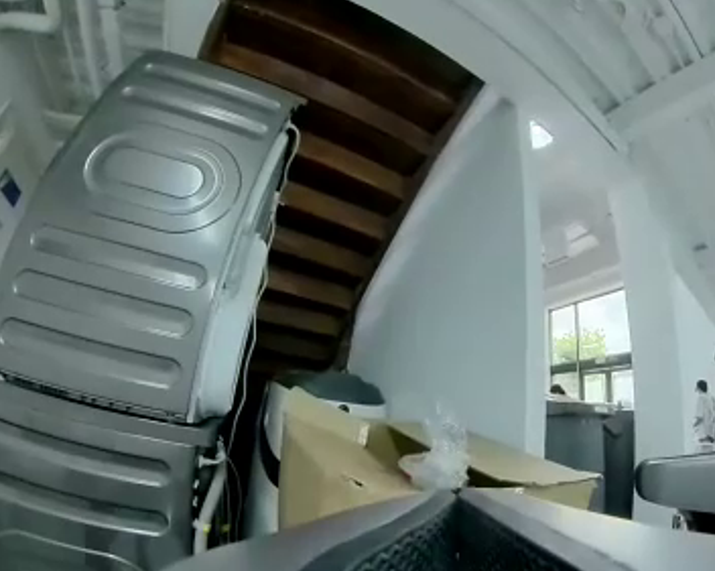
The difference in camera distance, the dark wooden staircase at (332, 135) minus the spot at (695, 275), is -0.32 metres.
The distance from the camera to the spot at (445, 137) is 1.55 metres.
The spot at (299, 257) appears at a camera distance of 1.92 metres.
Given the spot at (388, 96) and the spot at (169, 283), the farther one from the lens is the spot at (388, 96).
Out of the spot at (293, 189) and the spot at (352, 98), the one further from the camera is the spot at (293, 189).
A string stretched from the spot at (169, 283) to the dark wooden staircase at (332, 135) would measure 1.31 metres.
